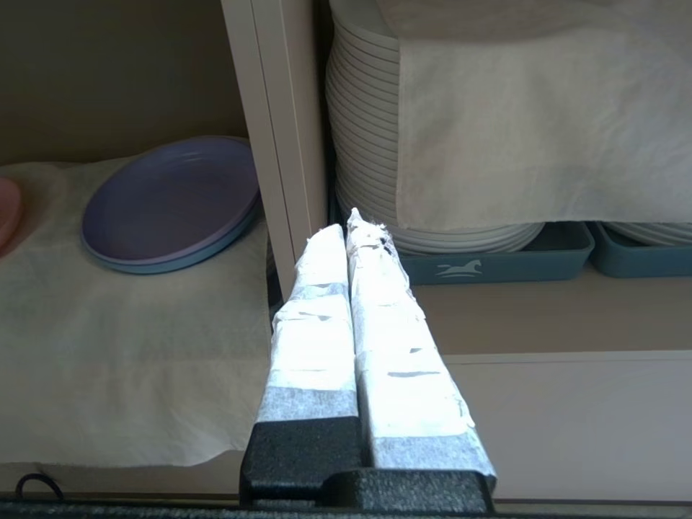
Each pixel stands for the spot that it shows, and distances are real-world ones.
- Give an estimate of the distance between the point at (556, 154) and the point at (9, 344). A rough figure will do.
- 20 inches
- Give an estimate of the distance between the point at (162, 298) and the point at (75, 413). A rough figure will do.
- 7 inches
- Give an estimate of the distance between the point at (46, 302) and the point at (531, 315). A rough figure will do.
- 17 inches
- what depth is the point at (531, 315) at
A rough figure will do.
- 16 inches
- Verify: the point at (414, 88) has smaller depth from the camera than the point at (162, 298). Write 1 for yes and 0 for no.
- 1
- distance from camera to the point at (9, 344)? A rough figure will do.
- 16 inches
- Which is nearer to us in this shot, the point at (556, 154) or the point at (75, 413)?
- The point at (556, 154)
